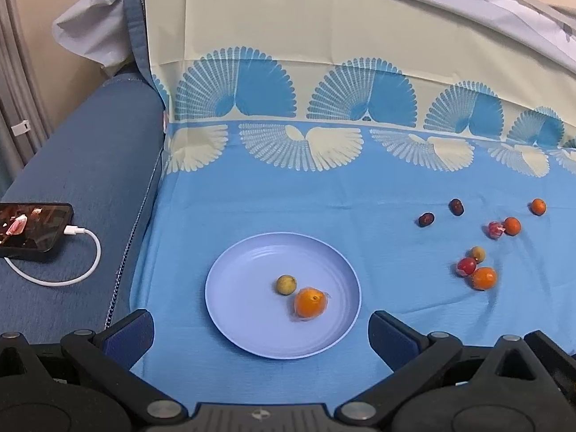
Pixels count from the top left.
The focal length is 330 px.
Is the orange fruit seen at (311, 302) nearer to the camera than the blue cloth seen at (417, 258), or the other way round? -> orange fruit
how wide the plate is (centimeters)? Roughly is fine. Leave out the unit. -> 20
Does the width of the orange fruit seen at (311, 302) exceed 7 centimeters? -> No
